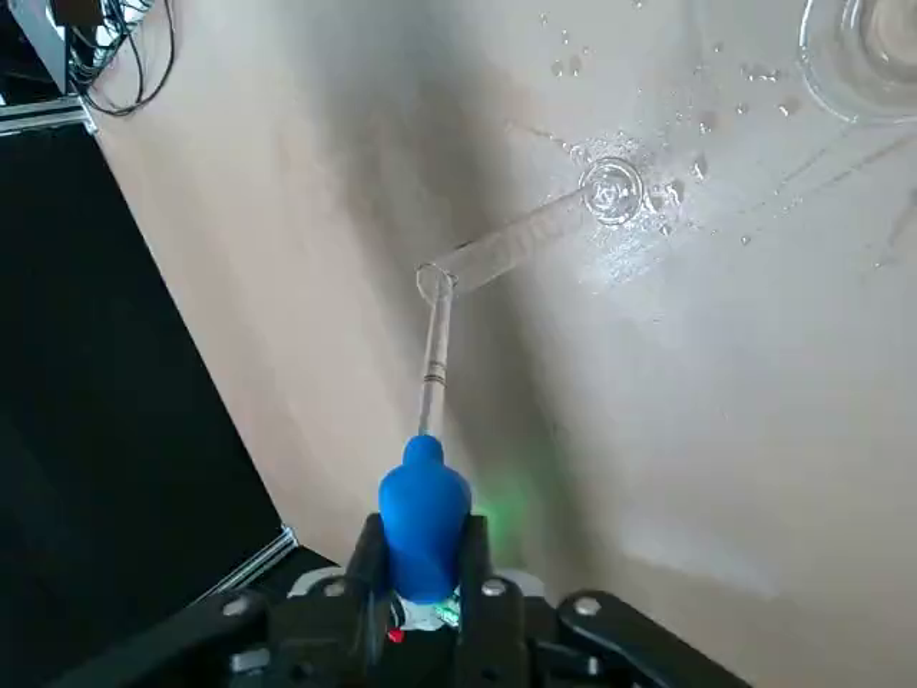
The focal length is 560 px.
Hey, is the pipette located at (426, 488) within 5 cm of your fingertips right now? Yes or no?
yes

